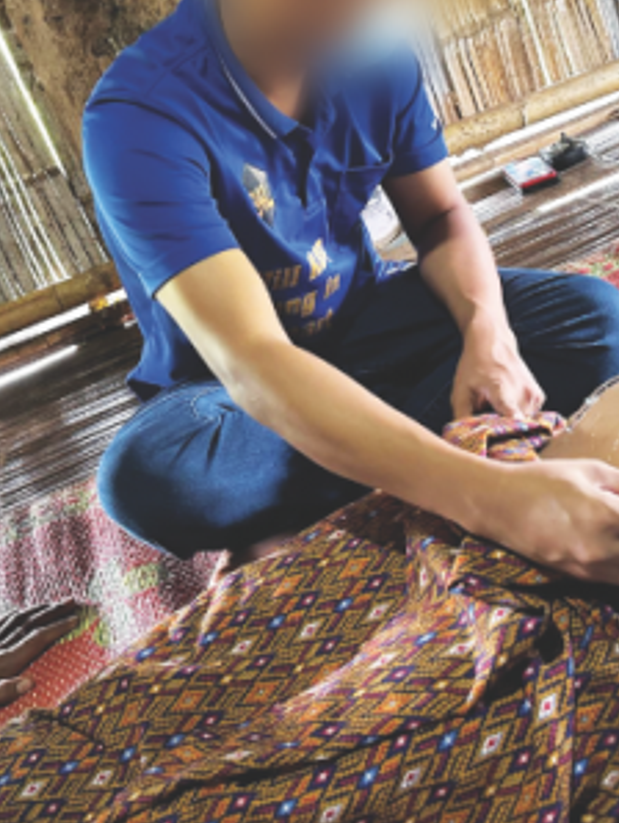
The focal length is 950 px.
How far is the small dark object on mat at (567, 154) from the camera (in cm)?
260.5
